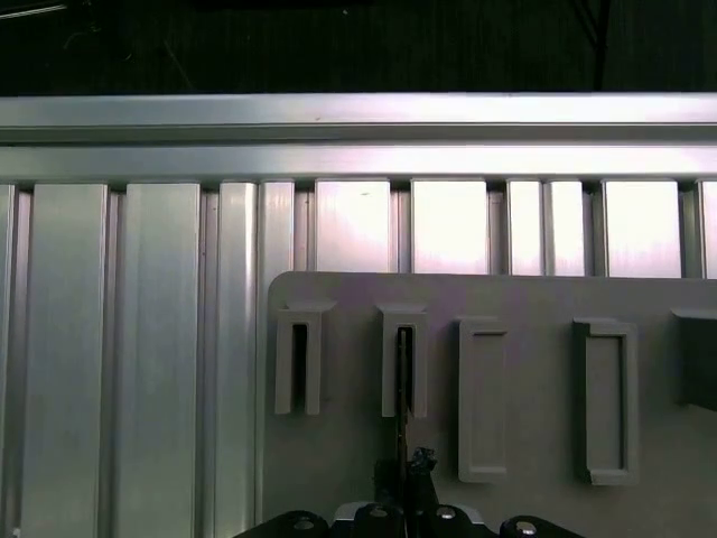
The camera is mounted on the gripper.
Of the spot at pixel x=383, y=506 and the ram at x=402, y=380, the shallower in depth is the spot at pixel x=383, y=506.
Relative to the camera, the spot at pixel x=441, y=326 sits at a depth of 172 millimeters.
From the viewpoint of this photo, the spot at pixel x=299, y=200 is 185 millimeters away.
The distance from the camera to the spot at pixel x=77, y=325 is 179 millimeters.
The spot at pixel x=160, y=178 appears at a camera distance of 182 millimeters.
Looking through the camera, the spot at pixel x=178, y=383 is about 178 millimeters away.
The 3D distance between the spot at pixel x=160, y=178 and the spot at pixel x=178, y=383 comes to 84 millimeters.
